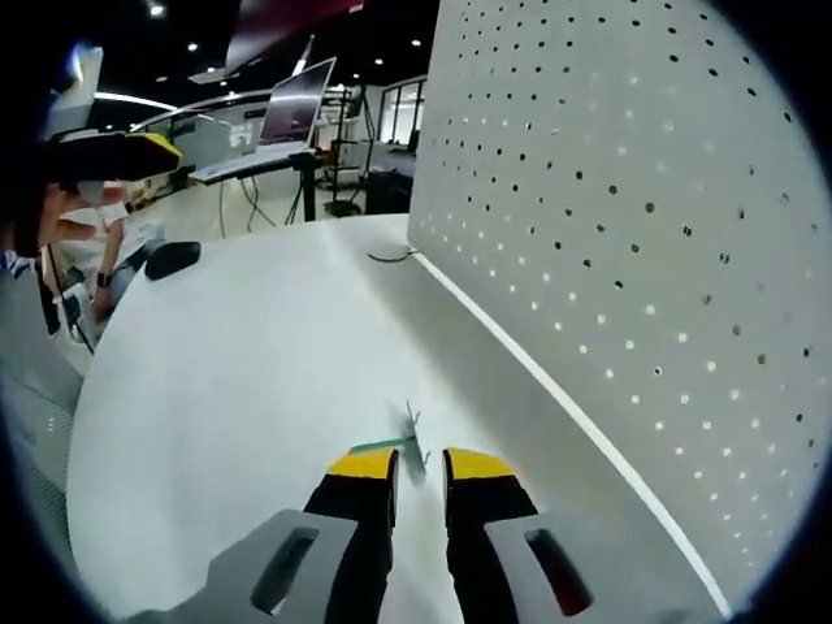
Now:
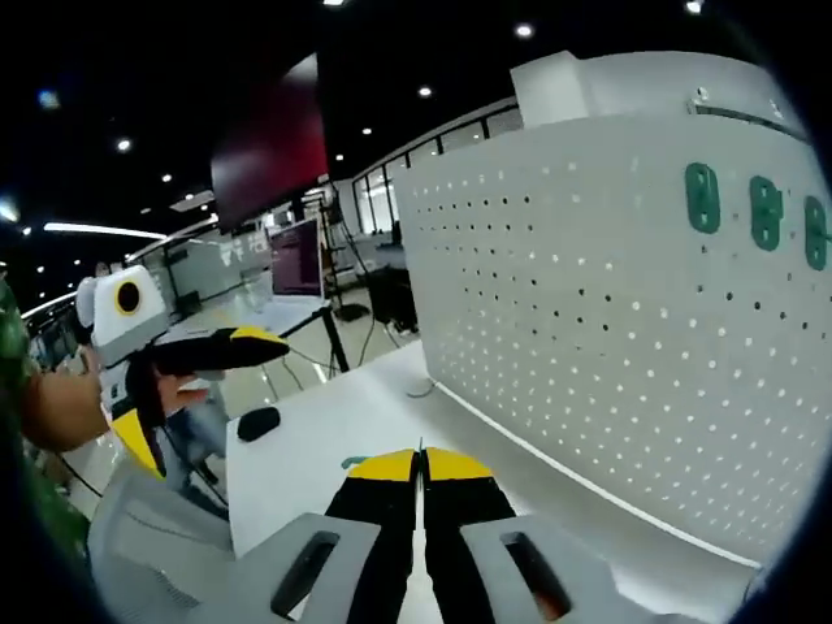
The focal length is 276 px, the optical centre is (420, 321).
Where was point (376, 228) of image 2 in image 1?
[393, 138]
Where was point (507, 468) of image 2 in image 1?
[502, 393]
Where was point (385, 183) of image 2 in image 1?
[416, 101]
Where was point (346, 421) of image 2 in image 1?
[275, 269]
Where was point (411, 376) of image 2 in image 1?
[385, 239]
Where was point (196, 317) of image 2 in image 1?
[187, 192]
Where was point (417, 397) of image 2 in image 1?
[384, 260]
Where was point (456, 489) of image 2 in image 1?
on the gripper
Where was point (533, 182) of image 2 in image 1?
out of view
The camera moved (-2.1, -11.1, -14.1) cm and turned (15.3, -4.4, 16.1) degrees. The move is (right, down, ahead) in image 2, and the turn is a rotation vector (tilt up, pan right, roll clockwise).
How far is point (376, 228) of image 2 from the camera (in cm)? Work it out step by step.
Same point in image 1: (393, 138)
Lens distortion: too large to triangulate
Depth ≈ 595.9 cm
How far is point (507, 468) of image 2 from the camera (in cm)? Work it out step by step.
Same point in image 1: (502, 393)
Lens distortion: too large to triangulate
Depth ≈ 30.6 cm
